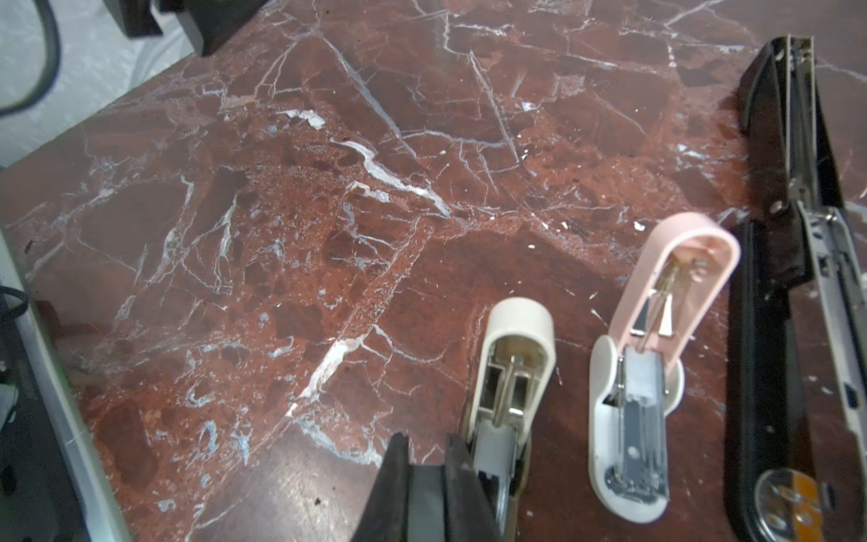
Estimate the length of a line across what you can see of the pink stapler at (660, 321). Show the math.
True size ≈ 11.1 cm
Edge pixels: (606, 506), (692, 213)
Size in the image = √((692 − 606)² + (506 − 213)²) = 305 px
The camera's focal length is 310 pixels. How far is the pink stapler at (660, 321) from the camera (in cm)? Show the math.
Distance from the camera = focal length × true size / size in the image = 310 × 11.1 / 305 = 11.3 cm
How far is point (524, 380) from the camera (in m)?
0.107
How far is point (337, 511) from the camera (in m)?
0.139
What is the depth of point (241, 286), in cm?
20.1
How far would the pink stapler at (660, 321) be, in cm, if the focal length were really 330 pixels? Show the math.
Distance from the camera = focal length × true size / size in the image = 330 × 11.1 / 305 = 12.0 cm
